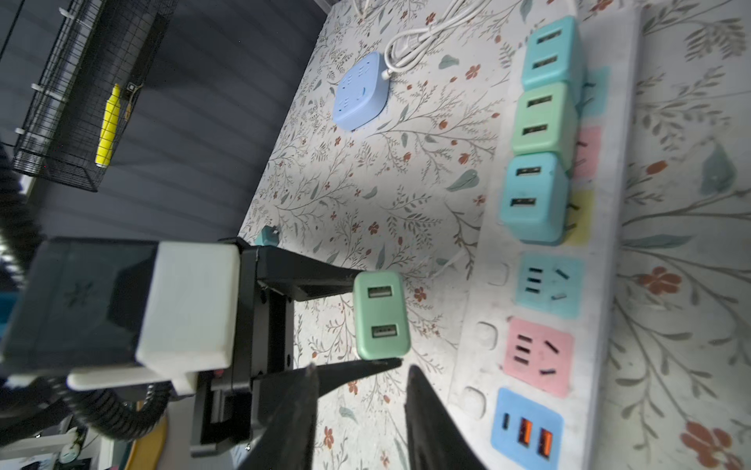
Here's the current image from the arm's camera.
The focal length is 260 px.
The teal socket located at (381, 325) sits 4 cm from the gripper's fingertips.
